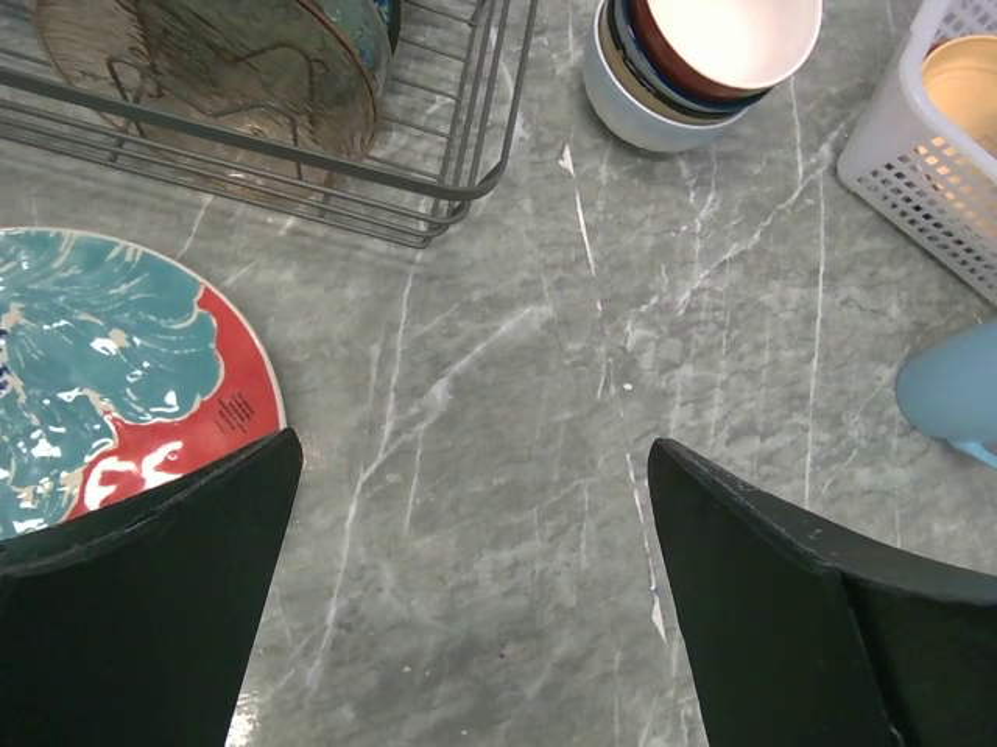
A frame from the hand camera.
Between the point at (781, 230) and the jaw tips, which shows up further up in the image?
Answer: the point at (781, 230)
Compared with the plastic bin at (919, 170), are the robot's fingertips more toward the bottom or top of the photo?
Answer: bottom
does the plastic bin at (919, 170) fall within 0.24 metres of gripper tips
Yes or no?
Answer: no
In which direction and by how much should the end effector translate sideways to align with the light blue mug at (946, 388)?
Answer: right 0.305 metres
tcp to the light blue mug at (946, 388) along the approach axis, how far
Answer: roughly 0.174 metres
